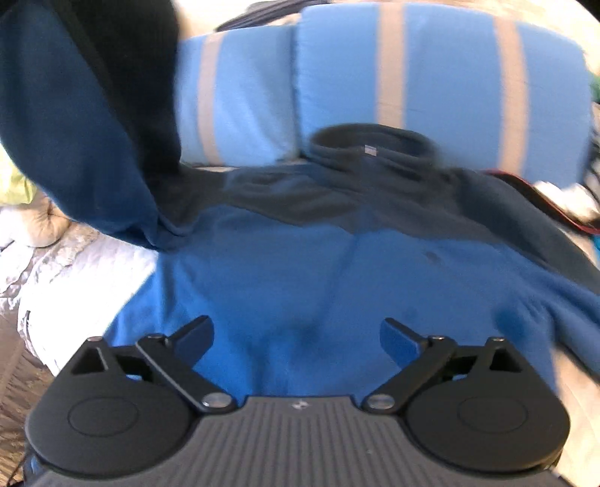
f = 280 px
How far are pixel [498, 57] and the white quilted bedspread at [75, 270] from each other? Don't use digits. Thirty-five inches
How far are the blue fleece sweater at [300, 270] and pixel [359, 291] from each other? Don't use digits. Three inches
How far are pixel [142, 308] and pixel [322, 196] from each other? Don't use digits. Twelve inches
How far are pixel [242, 213] and pixel [439, 115] from each other? Don't use digits. Fourteen inches
Which is at a greater distance from the camera, the blue fleece sweater at [300, 270] or the white quilted bedspread at [75, 270]? The white quilted bedspread
Depth comparison between pixel [326, 337] and pixel [439, 115]: which is farther? Pixel [439, 115]
If I'm looking through this camera, how far away is pixel [359, 291]? Don't use digits. Twelve inches
